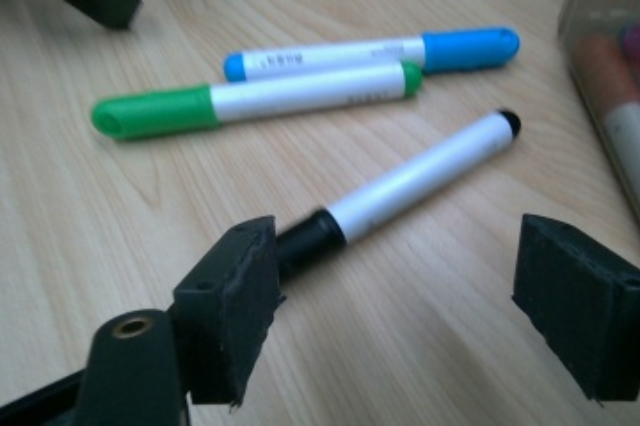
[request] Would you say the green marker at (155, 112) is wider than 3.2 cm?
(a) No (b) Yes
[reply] (a) No
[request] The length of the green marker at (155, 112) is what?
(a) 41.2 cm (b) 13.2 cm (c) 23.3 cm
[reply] (b) 13.2 cm
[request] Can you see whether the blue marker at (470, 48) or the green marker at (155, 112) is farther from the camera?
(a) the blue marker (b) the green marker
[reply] (a) the blue marker
